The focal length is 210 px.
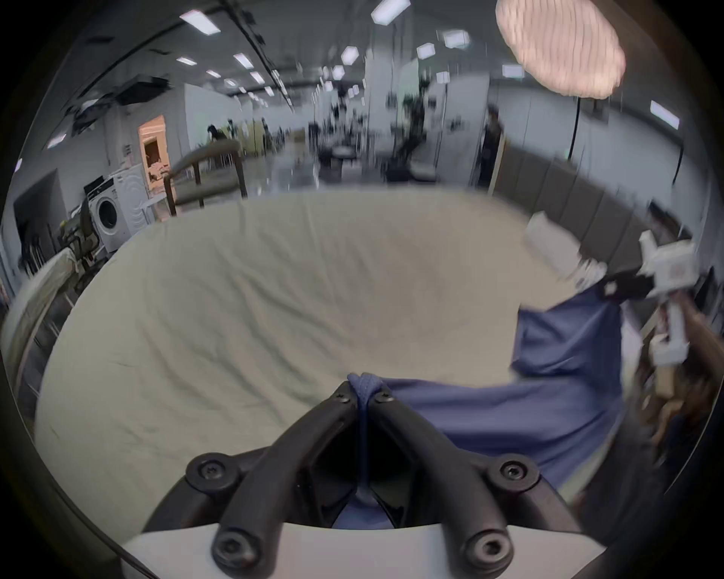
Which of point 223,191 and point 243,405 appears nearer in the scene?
point 243,405

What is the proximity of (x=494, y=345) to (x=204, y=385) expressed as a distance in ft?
1.424

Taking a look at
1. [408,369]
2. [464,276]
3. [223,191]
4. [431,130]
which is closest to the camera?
[408,369]

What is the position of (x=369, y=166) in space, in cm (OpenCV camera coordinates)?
(12.6, -232.1, 359.9)

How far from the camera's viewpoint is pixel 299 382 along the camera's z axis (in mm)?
242

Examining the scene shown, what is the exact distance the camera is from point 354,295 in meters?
0.363

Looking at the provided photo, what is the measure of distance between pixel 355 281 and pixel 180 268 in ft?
1.393

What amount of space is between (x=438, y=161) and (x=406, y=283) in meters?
3.581

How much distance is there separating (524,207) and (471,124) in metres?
2.174

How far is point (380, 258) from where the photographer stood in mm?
452

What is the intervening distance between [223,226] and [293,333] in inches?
19.46

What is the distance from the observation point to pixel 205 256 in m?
0.427

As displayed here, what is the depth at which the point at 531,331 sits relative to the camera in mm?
312

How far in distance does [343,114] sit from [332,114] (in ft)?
0.705

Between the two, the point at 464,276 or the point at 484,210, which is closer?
the point at 464,276

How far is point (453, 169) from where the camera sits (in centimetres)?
271.0

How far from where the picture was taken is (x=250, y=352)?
0.263 meters

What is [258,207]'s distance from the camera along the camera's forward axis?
66.8cm

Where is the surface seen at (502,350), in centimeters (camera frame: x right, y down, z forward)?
(23.0, 9.9, 29.3)

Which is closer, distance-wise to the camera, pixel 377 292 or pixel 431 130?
pixel 377 292

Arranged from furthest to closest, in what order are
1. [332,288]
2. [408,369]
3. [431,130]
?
1. [431,130]
2. [332,288]
3. [408,369]

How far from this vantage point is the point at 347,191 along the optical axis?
82.1 centimetres

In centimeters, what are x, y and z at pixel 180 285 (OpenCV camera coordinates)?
(-38.6, -1.0, 34.7)
